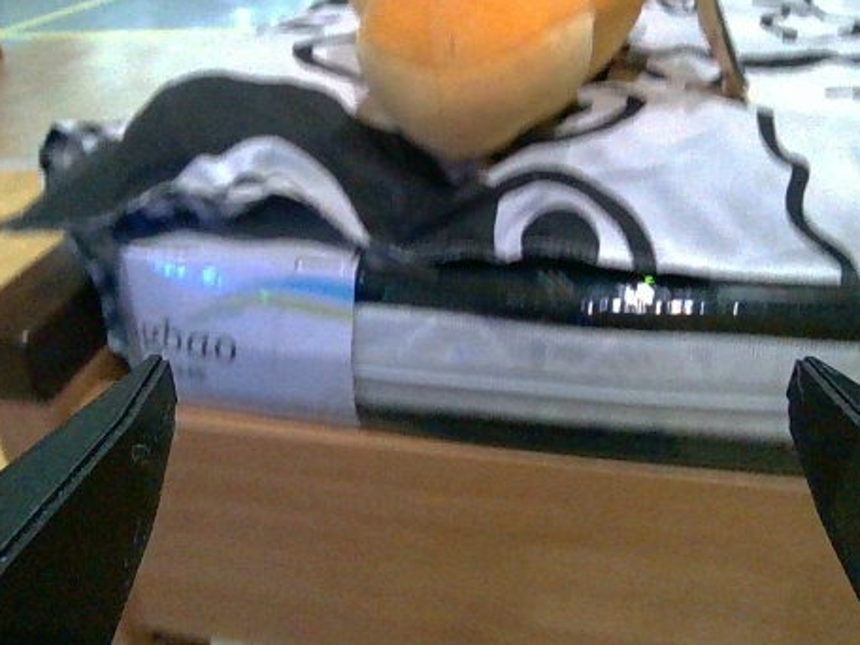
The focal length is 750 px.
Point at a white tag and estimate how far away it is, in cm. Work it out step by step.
Location: (249, 317)
Edge pixels: (234, 409), (245, 241)
Size in the image = √((245 - 234)² + (409 - 241)²) = 168 px
Real size ≈ 8.0 cm
Distance from the camera = focal length × real size / size in the image = 750 × 8.0 / 168 = 35.7 cm
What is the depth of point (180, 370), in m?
0.348
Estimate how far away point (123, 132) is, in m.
0.372
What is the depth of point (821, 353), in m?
0.282
